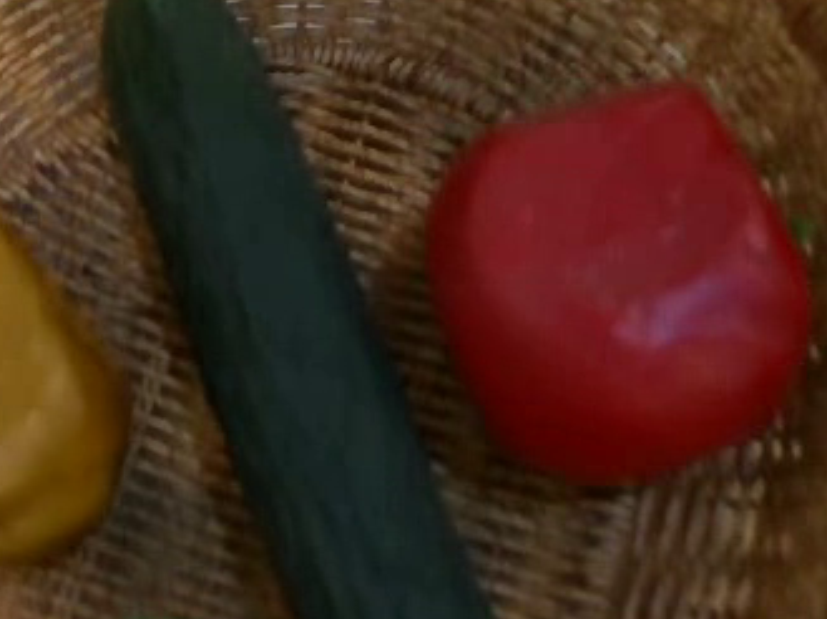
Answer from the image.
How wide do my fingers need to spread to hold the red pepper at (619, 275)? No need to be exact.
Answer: 6 cm.
